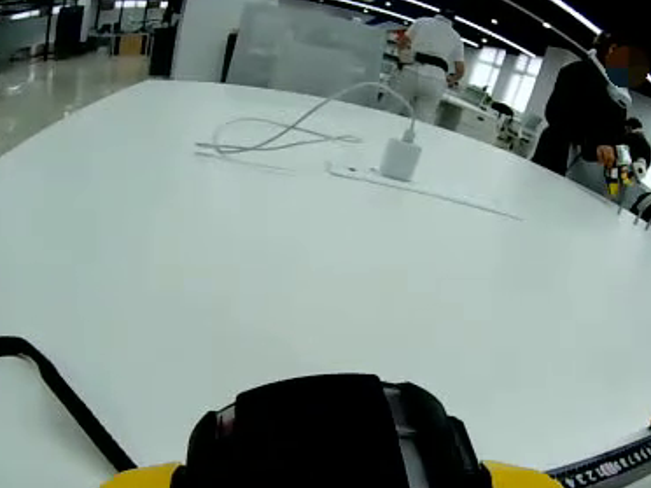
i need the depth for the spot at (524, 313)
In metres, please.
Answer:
About 0.285 metres from the camera.
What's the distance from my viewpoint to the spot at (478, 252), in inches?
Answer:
The depth is 14.4 inches.
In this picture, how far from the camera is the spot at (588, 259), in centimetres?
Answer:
I'd say 46.8 centimetres.
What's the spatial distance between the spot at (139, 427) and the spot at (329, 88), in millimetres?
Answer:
Roughly 1044 millimetres in a straight line.
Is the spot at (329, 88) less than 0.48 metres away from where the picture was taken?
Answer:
No.
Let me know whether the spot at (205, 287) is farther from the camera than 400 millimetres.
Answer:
No.
